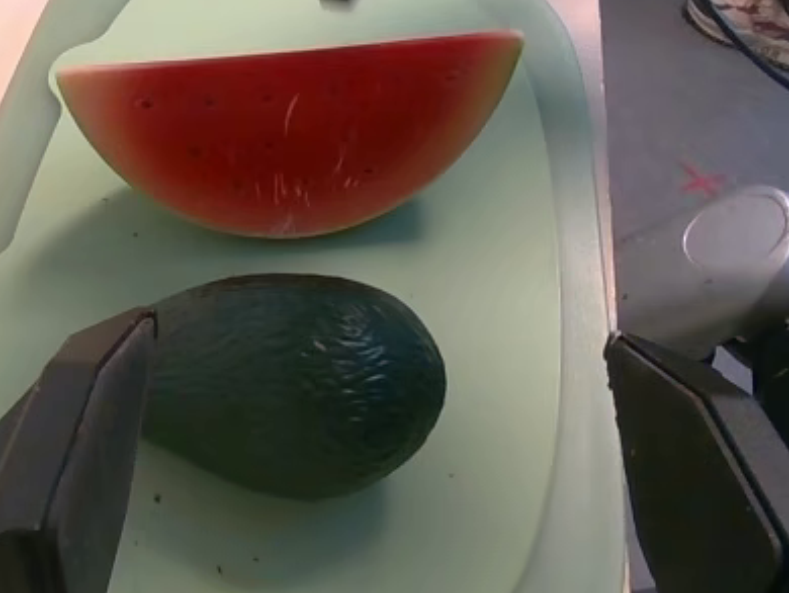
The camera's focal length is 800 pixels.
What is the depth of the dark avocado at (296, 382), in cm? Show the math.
Real size ~ 5.4 cm
Edges: (285, 497), (308, 276)
Size in the image = sqrt((308 - 285)**2 + (497 - 276)**2) = 222 px
Distance = focal length * real size / size in the image = 800 * 5.4 / 222 = 19.5 cm
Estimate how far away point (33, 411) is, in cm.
9.3
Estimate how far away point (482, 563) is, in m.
0.226
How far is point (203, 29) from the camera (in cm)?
32.6
